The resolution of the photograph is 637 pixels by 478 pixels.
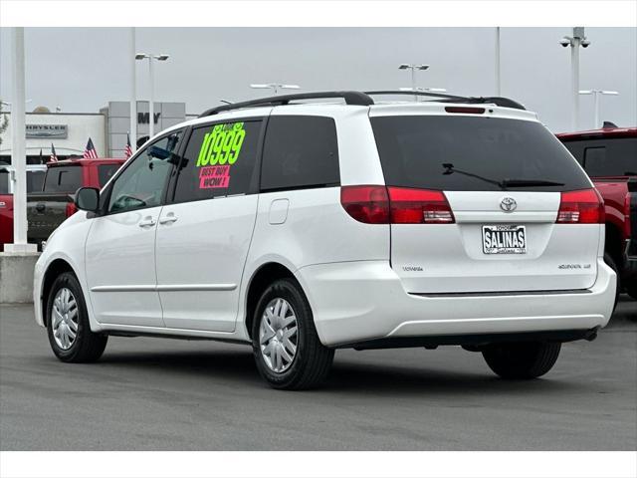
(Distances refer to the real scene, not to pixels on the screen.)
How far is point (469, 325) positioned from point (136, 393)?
2.20 metres

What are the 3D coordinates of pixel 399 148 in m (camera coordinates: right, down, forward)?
(0.49, -0.55, 8.80)

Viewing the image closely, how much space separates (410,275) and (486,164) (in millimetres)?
925

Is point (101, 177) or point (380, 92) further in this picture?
point (101, 177)

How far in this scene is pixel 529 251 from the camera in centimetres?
892

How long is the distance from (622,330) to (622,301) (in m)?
4.08

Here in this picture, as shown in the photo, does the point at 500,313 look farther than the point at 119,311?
No

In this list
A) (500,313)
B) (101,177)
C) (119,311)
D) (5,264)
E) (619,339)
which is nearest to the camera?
(500,313)

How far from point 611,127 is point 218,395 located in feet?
25.2

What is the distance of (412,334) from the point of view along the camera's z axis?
336 inches

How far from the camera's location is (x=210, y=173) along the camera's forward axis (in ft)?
32.8

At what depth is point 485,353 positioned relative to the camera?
1034cm

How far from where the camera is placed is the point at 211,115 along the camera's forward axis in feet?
34.1

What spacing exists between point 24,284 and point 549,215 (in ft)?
36.8

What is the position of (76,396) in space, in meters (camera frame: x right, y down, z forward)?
(-1.52, 0.99, 9.08)

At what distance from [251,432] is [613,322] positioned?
8.99m

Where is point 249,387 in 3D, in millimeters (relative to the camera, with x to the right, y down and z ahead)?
(-452, 973, 9469)

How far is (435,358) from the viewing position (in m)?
12.0

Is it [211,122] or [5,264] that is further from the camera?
[5,264]

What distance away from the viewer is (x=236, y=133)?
390 inches

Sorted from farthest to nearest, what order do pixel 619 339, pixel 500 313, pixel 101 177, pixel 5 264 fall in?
pixel 101 177
pixel 5 264
pixel 619 339
pixel 500 313

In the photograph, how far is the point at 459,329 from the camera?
866cm

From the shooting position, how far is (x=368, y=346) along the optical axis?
8656 mm
